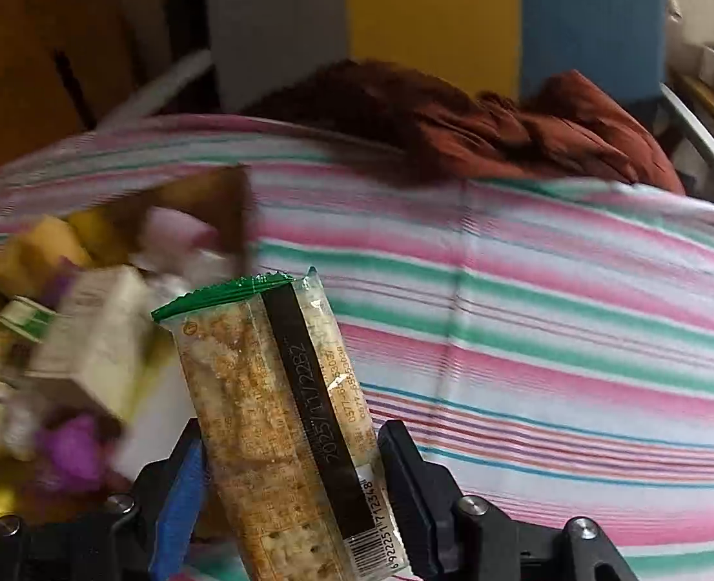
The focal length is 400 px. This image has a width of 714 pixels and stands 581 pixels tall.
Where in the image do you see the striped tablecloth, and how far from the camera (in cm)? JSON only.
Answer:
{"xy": [561, 336], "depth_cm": 25.7}

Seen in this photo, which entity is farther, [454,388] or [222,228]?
[222,228]

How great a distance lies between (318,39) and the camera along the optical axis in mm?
807

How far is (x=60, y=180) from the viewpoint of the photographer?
0.48 m

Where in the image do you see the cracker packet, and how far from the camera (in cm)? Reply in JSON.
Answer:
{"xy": [297, 439], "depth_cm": 10.1}

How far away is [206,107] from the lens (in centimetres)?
98.9

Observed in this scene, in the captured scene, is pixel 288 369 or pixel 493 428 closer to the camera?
pixel 288 369

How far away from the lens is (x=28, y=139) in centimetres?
79.0

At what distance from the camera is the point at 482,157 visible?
0.34 meters

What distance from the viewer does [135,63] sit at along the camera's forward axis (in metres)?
1.14

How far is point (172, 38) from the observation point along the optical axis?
913 millimetres

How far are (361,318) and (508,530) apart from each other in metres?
0.21

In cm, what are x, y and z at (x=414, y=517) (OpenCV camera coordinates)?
(1.5, 5.0, 7.9)

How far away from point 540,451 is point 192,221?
29.6cm

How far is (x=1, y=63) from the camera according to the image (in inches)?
24.21

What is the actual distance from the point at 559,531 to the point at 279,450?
0.246 ft

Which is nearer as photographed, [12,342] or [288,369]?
[288,369]

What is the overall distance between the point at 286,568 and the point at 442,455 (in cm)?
13.9

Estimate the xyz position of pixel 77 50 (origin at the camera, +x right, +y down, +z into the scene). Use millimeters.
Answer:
(-847, -814, 870)
